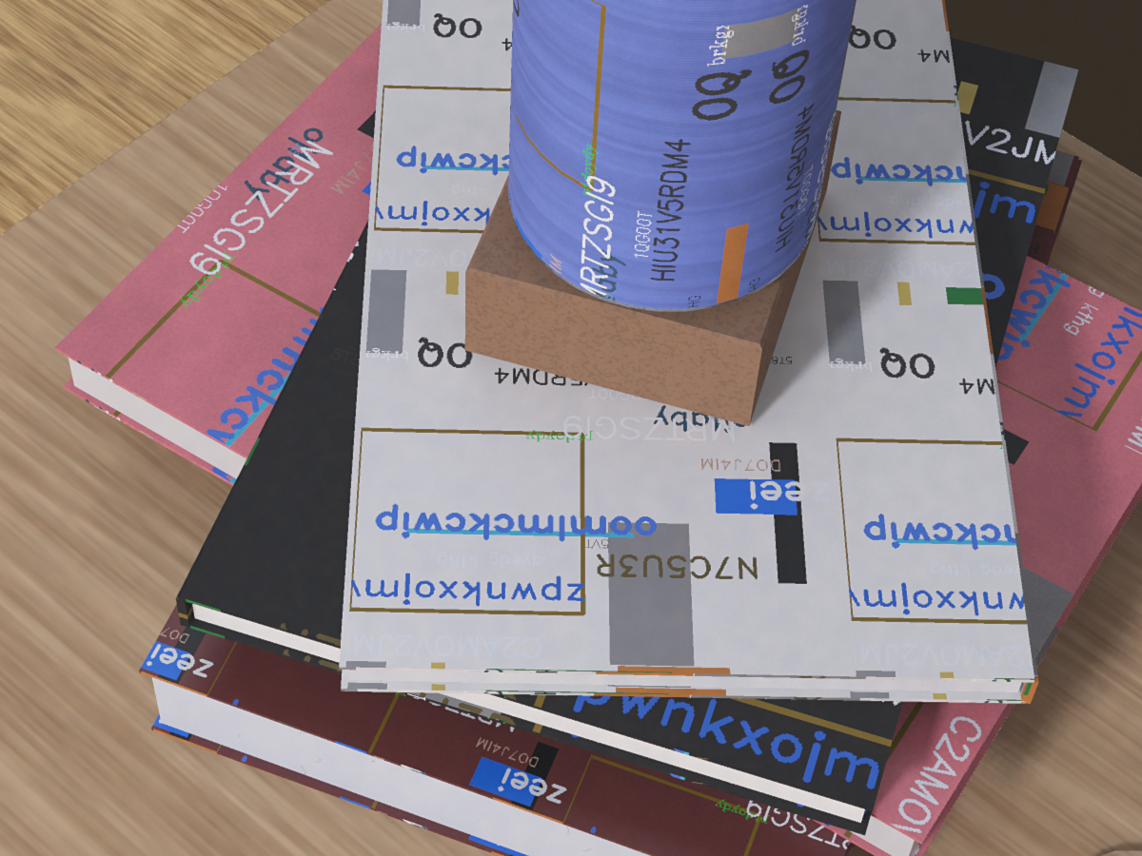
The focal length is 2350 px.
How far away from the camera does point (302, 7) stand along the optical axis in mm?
1656

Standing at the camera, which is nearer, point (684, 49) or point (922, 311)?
point (684, 49)

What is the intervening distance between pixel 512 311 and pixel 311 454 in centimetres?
5.4

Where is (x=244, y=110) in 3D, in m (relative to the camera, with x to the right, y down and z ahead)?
(-0.089, -0.087, 0.641)

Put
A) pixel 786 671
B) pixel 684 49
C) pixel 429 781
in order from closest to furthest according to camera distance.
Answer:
1. pixel 684 49
2. pixel 786 671
3. pixel 429 781

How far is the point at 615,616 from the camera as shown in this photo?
0.476 m

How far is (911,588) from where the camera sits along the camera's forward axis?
1.583 feet

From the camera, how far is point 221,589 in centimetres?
48.7

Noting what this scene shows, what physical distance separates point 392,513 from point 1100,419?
16.7 centimetres

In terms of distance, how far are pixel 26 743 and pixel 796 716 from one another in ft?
0.573

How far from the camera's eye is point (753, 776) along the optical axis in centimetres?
47.2

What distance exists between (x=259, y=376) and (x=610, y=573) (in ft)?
0.341

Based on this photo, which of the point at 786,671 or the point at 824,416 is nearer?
the point at 786,671

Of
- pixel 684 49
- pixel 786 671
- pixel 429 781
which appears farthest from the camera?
pixel 429 781

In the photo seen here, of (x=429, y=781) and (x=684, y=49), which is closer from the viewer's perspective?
(x=684, y=49)

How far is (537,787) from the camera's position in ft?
1.618

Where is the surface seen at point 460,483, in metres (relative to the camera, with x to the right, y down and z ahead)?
(-0.023, 0.012, 0.494)

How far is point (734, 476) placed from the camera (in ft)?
1.632

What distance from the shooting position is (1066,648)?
549 mm

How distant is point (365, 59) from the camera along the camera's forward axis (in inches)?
23.47

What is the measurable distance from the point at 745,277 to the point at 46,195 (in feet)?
3.727

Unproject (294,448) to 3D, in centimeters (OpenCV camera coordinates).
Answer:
(-6.0, 0.4, 50.9)

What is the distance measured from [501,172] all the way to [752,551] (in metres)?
0.117
